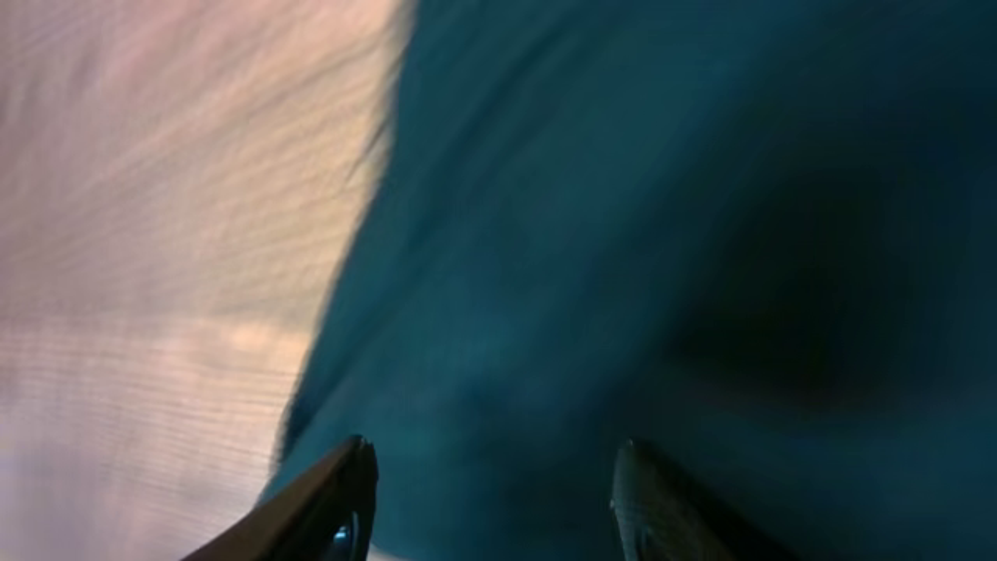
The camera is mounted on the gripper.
Question: How far ahead of the fingertips, in the direction they point, is the dark cloth located at (673, 259) in cm?
Answer: 4.2

Question: Up or down, in the image from the gripper's camera, to point the fingers at the dark cloth located at (673, 259)?
Answer: up

Question: Compute the lateral displacement of the dark cloth located at (673, 259) from the center of the fingertips. Measure in cm. Count right as positive.
Answer: +4.3

